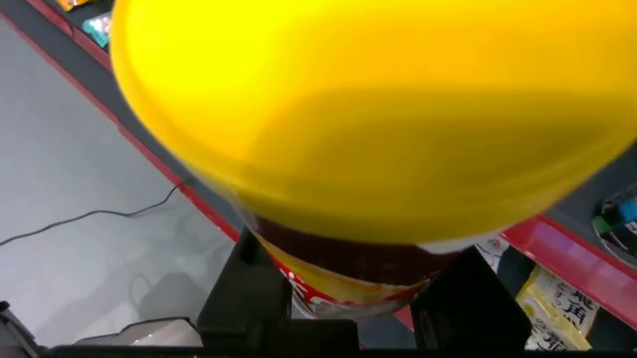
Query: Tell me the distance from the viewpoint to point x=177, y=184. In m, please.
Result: Around 1.244 m.
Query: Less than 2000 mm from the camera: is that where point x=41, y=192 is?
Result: Yep.
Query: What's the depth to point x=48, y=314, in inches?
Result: Around 43.8 in.
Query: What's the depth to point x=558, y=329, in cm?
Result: Around 62.5 cm.
